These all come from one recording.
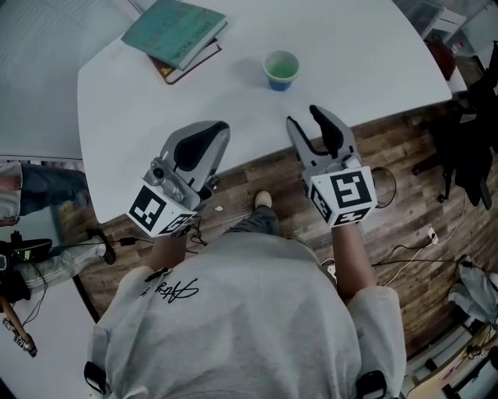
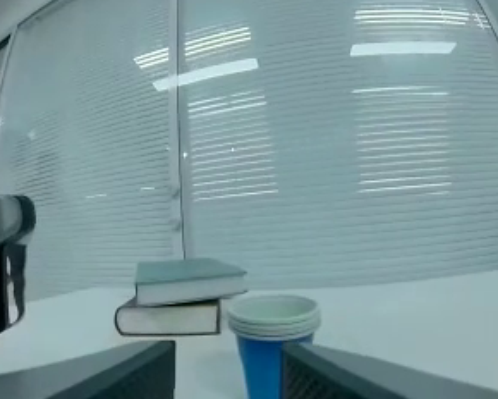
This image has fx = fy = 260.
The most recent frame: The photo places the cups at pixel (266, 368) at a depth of 175 mm.
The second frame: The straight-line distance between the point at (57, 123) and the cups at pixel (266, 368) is 1167 mm.
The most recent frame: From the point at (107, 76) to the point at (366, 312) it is 1103 mm.
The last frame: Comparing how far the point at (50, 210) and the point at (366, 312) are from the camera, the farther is the point at (50, 210).
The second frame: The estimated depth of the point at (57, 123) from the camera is 891 mm.
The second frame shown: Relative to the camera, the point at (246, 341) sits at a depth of 181 mm.
